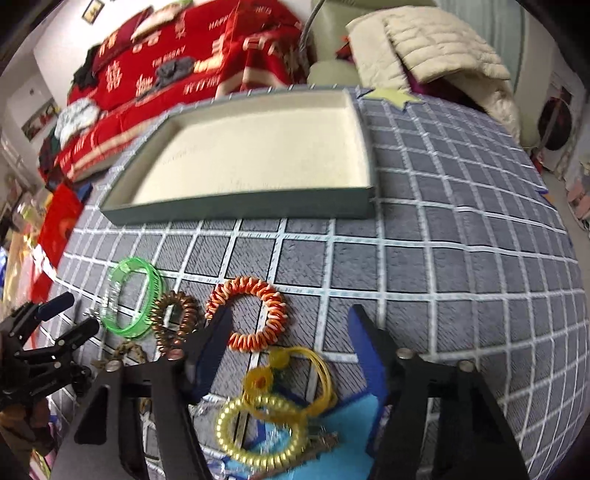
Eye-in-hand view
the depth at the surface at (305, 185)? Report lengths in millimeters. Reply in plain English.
Around 201mm.

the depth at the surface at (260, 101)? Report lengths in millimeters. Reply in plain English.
Around 277mm.

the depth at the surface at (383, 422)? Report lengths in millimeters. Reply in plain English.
Around 102mm.

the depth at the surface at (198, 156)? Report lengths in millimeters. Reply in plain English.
Around 256mm.

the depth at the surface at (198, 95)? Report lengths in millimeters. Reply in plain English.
Around 783mm.

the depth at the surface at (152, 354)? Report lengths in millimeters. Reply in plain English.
Around 143mm.

